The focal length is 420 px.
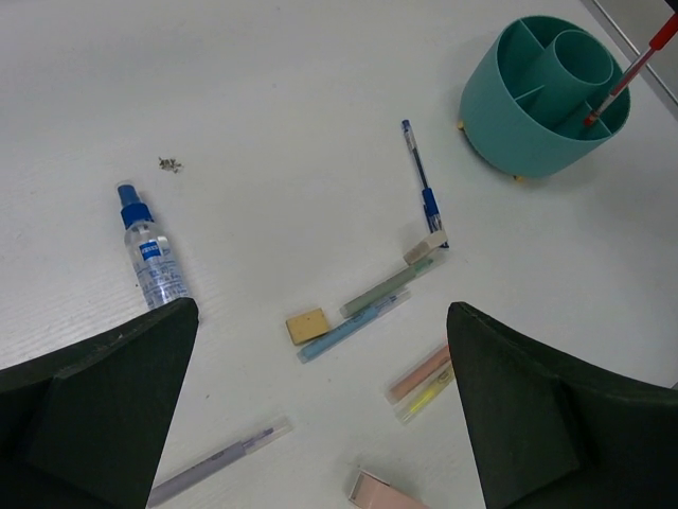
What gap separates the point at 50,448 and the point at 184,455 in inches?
10.86

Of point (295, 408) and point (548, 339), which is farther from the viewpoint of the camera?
point (548, 339)

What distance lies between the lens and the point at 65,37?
401 mm

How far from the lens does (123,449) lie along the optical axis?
10.0cm

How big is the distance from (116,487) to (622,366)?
47.7 centimetres

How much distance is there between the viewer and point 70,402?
0.080m

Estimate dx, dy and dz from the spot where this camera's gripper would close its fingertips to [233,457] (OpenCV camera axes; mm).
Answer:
(-73, 135, 170)

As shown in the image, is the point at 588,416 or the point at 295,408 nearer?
the point at 588,416

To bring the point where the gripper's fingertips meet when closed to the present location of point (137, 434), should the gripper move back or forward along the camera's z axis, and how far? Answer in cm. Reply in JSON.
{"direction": "back", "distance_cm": 4.2}

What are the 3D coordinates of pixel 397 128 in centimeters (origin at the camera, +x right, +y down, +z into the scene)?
(6.9, -14.4, 45.1)

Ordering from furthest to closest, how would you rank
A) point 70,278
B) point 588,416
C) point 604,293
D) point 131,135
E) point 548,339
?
1. point 604,293
2. point 548,339
3. point 131,135
4. point 70,278
5. point 588,416

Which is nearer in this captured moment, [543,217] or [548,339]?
[548,339]

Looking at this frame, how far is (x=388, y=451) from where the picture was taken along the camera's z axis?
1.144 feet

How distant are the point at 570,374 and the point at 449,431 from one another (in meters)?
0.315

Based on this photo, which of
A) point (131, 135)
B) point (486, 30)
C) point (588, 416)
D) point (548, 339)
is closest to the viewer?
point (588, 416)

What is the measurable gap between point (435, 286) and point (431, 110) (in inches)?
8.12

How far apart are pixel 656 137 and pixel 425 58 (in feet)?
1.058

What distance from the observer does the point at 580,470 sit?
2.72 inches

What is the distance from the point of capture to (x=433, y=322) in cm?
39.2

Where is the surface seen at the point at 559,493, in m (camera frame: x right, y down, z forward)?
(0.042, 0.044, 0.077)

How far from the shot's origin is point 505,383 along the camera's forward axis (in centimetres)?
9.9

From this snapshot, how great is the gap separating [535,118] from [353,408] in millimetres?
336

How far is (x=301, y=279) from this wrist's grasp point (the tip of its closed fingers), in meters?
0.231

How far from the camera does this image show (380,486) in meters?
0.312

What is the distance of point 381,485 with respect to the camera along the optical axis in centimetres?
31.2

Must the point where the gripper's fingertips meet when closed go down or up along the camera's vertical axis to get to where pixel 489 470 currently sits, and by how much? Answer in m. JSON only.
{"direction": "down", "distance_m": 0.038}

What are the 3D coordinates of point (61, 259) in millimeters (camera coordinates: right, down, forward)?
(-227, -1, 341)
